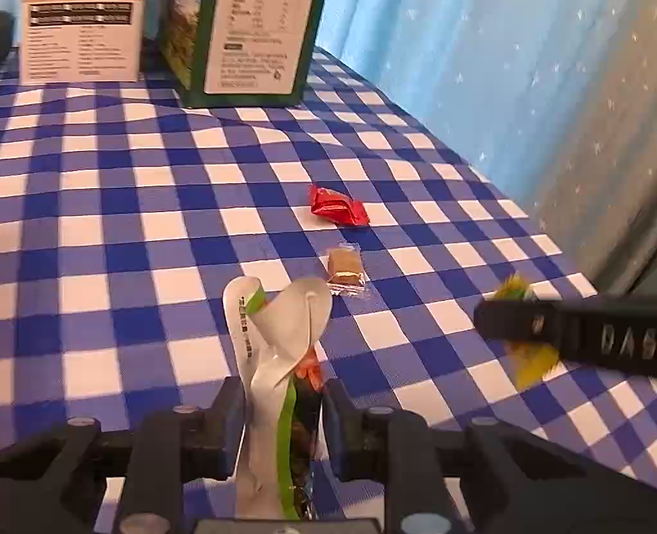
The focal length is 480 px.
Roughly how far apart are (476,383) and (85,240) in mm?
257

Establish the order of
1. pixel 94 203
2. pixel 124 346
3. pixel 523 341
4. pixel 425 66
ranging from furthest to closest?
pixel 425 66 > pixel 94 203 > pixel 124 346 > pixel 523 341

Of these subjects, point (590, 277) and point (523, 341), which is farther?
point (590, 277)

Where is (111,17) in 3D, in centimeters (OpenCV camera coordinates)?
(-21.4, -25.5, 40.3)

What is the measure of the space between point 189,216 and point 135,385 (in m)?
0.137

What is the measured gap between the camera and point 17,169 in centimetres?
30.0

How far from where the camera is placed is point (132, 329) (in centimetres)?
23.7

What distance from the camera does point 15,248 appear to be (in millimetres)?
249

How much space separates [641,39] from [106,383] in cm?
117.4

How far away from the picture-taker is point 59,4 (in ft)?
1.211

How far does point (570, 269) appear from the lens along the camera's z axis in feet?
1.326

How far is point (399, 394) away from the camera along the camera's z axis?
0.838ft

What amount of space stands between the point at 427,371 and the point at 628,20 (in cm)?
98.5

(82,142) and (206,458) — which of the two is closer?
(206,458)

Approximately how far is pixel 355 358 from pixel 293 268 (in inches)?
2.95

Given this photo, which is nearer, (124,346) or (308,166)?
(124,346)

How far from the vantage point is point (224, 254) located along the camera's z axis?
0.979 ft

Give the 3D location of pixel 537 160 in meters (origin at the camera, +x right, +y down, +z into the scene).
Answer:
(0.487, -0.246, 1.022)

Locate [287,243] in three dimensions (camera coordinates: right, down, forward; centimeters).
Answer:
(-2.8, -1.6, 32.5)

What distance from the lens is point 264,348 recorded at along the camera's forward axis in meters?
0.151

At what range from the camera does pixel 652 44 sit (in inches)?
32.20

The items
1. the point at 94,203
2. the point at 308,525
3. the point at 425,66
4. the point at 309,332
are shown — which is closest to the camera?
the point at 308,525

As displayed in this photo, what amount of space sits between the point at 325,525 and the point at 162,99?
1.516 feet
